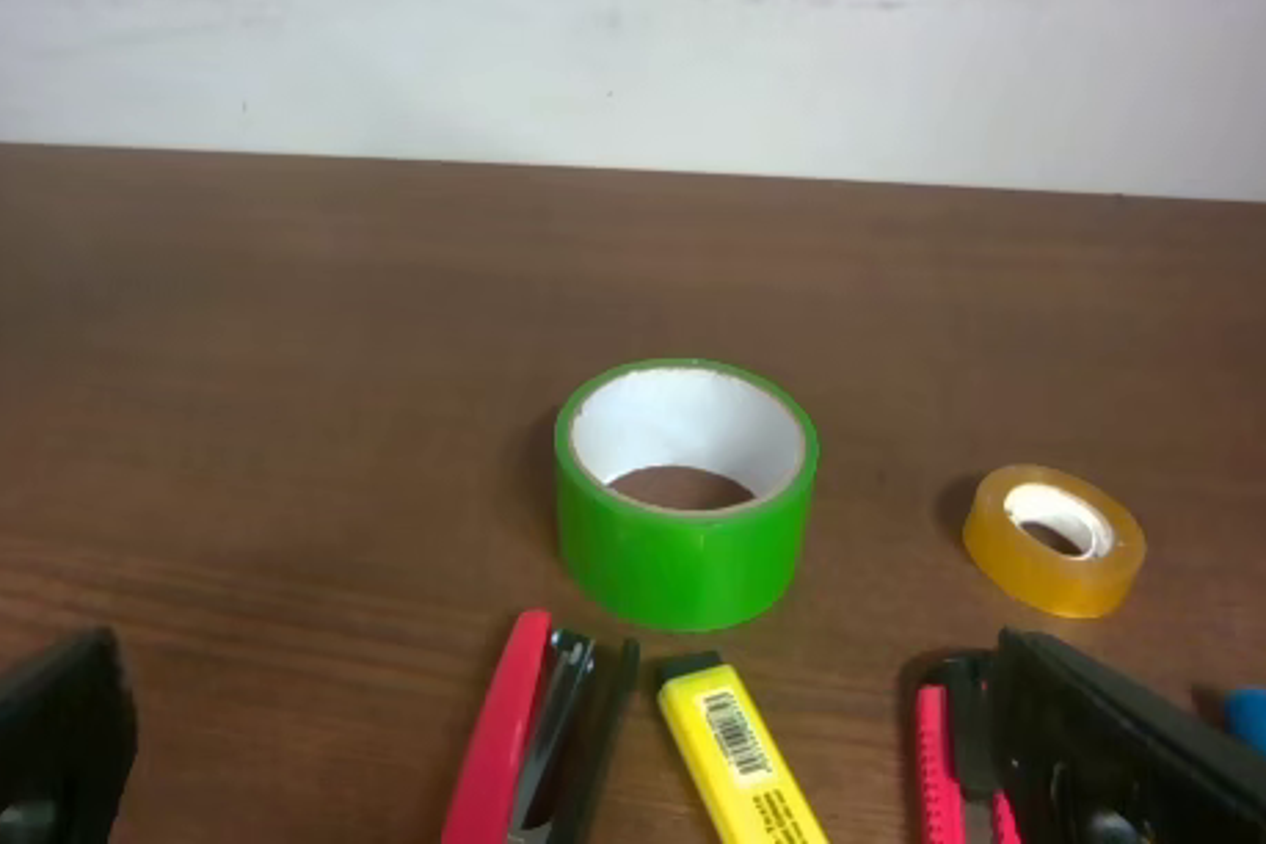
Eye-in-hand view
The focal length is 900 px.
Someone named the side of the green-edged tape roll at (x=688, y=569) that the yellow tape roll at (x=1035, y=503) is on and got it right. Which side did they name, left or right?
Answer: right
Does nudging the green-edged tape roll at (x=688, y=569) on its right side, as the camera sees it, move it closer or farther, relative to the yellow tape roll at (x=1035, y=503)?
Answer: farther
